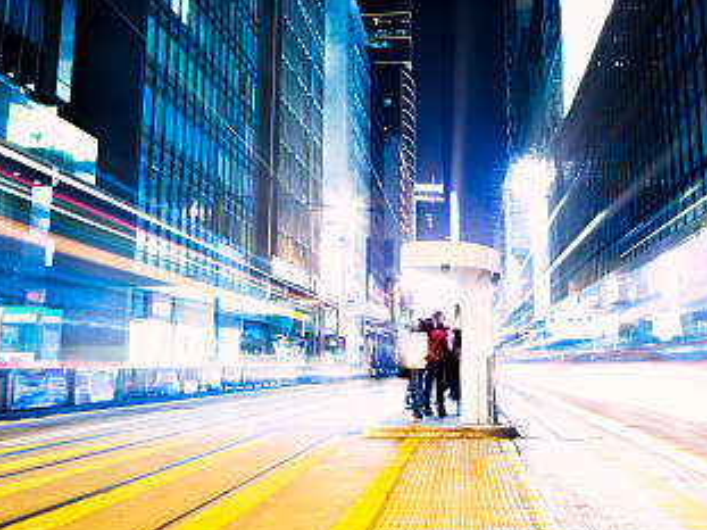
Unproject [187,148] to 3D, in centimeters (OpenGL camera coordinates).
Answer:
(-906, 645, -4355)

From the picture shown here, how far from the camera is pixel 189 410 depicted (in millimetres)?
20153

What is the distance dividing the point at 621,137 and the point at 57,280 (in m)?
39.9

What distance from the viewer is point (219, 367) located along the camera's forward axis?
34.5 meters

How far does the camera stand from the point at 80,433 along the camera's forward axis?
13805 millimetres

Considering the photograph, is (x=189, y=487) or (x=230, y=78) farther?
(x=230, y=78)

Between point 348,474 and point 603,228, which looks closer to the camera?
point 348,474

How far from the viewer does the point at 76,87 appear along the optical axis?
3788 cm

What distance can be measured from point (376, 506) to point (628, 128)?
51545mm

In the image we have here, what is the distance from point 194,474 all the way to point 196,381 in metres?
24.3

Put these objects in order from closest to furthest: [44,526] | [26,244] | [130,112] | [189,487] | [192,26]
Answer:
[44,526] → [189,487] → [26,244] → [130,112] → [192,26]

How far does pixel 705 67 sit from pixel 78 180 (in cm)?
2956

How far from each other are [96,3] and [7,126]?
10344mm

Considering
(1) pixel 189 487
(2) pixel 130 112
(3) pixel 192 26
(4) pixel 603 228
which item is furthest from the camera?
(4) pixel 603 228

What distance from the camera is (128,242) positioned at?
35.8 m

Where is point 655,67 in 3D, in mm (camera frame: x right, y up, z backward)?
(18450, 12061, -45216)

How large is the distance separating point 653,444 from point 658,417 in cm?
516

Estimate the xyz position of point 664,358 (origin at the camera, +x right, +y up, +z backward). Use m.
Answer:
(15.41, -4.61, -37.29)

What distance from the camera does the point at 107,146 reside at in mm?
37275

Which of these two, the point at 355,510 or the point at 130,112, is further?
the point at 130,112

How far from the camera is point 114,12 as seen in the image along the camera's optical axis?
37.7 metres

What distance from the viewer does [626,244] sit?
53.1m

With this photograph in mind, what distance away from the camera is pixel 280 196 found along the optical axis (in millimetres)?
64281
